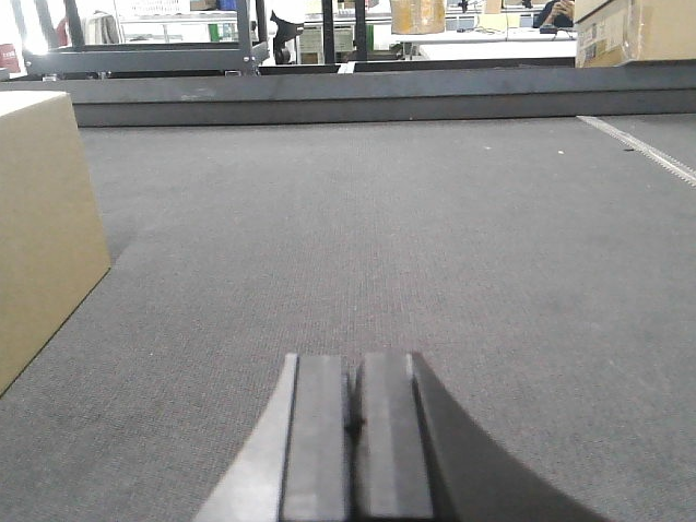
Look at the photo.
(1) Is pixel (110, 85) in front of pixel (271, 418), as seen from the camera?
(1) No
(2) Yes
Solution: 1
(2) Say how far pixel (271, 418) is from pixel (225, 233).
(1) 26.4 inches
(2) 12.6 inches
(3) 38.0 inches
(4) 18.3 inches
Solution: 4
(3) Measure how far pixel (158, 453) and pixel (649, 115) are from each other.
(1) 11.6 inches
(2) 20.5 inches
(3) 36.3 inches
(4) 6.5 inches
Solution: 3
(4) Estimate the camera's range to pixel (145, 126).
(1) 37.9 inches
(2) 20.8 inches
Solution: 1
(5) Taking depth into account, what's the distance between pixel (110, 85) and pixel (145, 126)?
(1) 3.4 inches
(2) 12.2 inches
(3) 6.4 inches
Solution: 1
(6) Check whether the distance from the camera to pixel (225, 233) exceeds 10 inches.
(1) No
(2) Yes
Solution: 2
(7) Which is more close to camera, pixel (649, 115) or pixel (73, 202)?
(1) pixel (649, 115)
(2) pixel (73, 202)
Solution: 2
